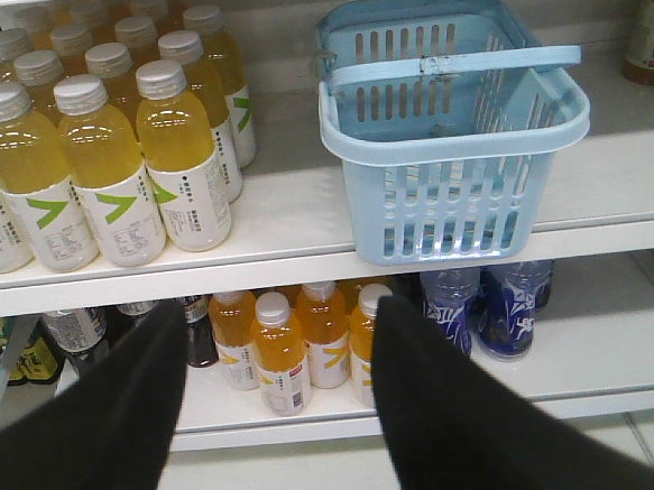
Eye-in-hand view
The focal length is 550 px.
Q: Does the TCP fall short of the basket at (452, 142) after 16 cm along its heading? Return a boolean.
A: true
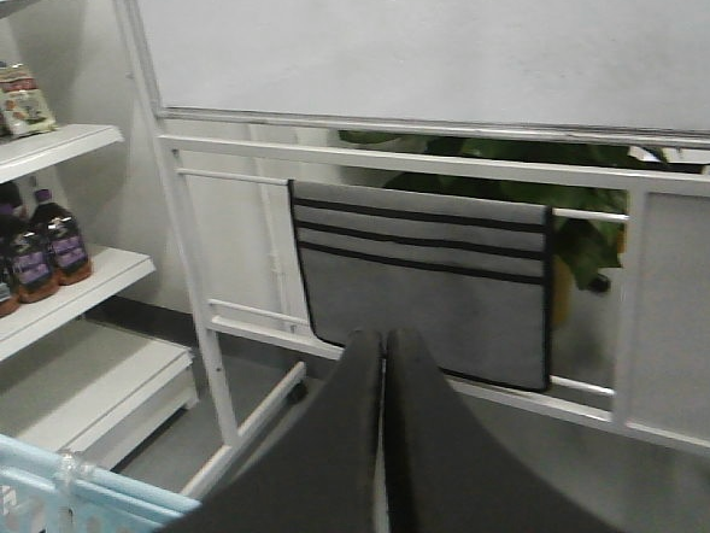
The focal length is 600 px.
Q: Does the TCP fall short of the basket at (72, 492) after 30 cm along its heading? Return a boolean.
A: false
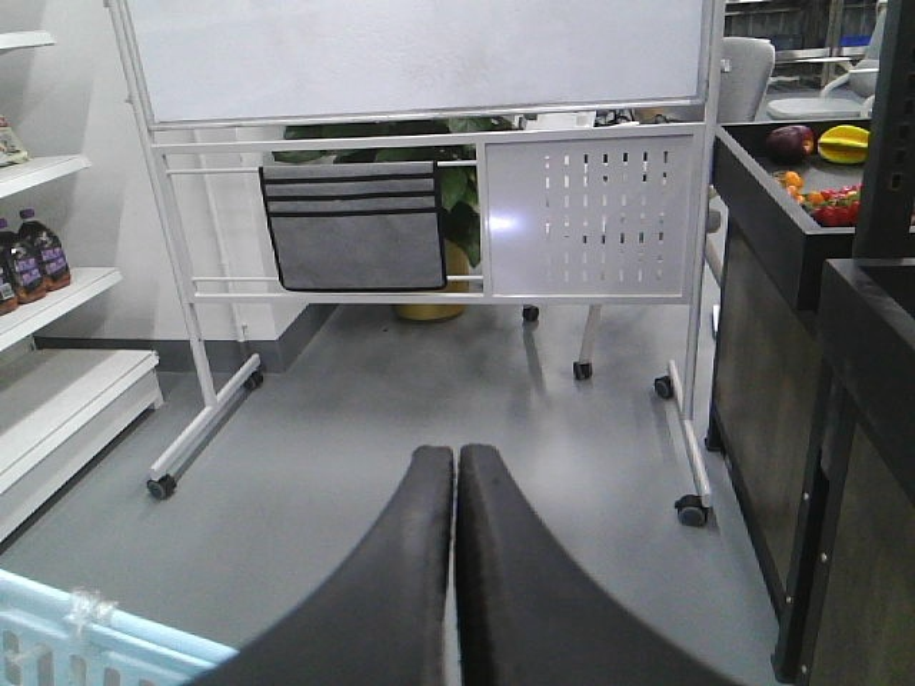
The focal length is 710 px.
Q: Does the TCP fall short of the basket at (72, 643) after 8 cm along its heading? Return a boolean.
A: true
